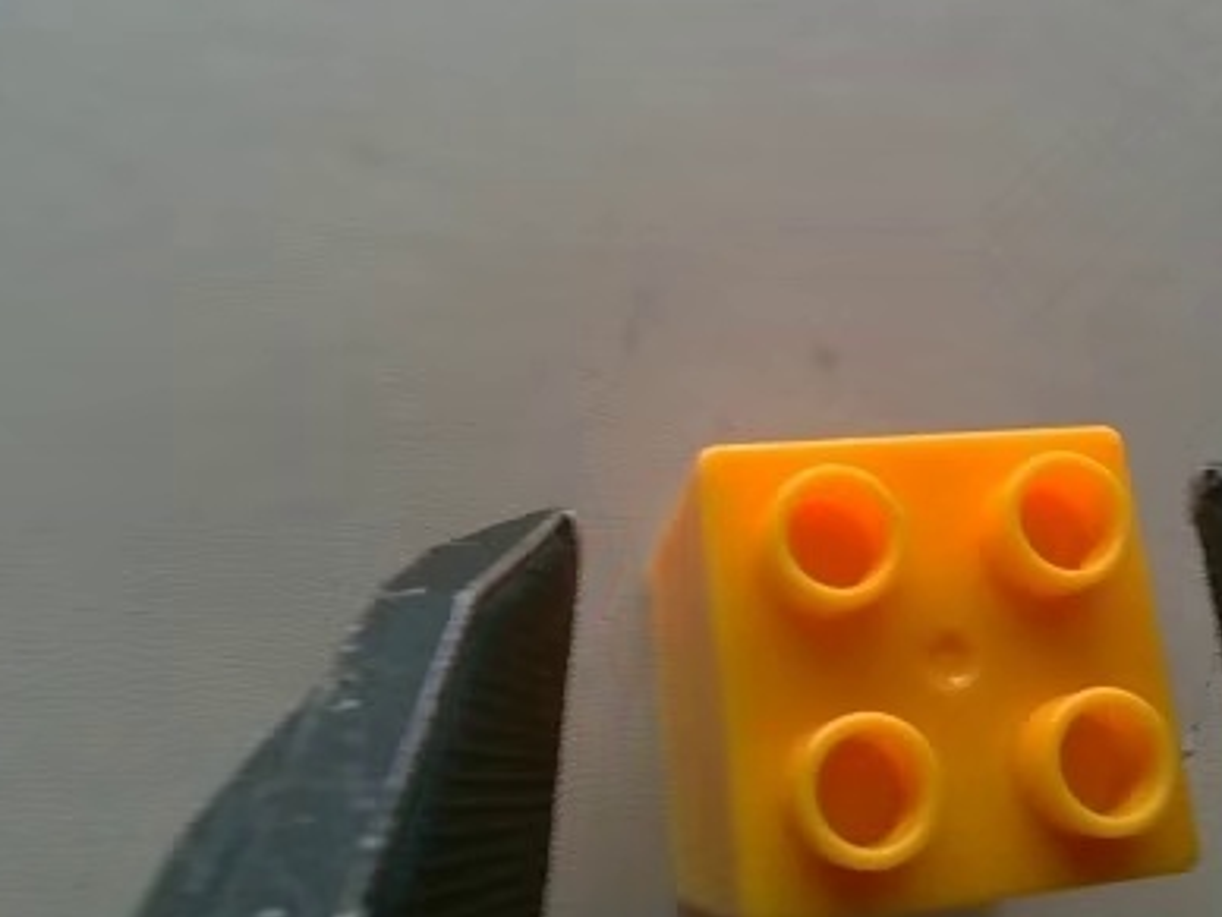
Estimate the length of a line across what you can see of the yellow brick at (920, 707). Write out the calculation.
Physical size ≈ 3.4 cm
Edges: (891, 439), (943, 908)
Apparent size = √((943 - 891)² + (908 - 439)²) = 472 px
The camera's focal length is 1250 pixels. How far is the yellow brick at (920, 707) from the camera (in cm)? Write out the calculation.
Distance from the camera = focal length · physical size / apparent size = 1250 · 3.4 / 472 = 9.0 cm
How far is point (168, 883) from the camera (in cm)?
6.2
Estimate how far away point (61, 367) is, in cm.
11.6
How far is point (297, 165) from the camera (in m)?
0.125
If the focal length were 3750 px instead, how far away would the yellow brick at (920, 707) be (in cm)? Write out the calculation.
Distance from the camera = focal length · physical size / apparent size = 3750 · 3.4 / 472 = 27.0 cm
